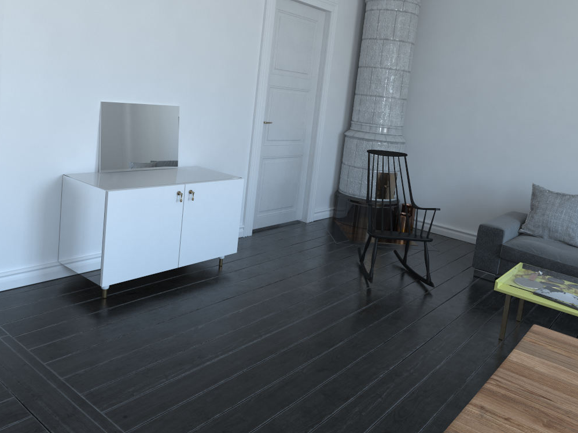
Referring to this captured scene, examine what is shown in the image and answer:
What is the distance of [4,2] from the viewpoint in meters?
2.87

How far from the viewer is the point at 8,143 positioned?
311 centimetres

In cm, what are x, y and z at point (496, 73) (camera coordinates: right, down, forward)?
(223, -154, 534)

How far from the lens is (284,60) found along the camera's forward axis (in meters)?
4.99

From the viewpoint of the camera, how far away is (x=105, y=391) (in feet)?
8.04

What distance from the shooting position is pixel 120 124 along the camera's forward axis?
3.65m

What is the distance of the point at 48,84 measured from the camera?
3.20 metres

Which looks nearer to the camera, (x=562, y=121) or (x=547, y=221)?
(x=547, y=221)

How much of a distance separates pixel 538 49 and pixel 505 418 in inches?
188

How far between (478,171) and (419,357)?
3139 millimetres

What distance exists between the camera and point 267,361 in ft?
9.41

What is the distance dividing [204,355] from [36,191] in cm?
158

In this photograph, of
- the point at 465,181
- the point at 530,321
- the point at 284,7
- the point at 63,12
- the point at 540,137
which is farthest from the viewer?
the point at 465,181

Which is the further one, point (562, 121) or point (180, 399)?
point (562, 121)

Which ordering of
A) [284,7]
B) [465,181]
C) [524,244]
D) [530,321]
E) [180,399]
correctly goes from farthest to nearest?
[465,181] > [284,7] > [524,244] > [530,321] > [180,399]

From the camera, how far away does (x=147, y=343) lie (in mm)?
2909

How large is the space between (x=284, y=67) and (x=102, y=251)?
2730 mm

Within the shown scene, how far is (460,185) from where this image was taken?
5766mm

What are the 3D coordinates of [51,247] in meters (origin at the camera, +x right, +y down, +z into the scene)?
(-1.62, 0.21, 3.52)

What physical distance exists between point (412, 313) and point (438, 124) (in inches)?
113

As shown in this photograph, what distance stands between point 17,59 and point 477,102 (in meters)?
4.50

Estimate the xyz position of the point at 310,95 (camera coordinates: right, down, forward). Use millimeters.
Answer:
(234, -1318, 5459)
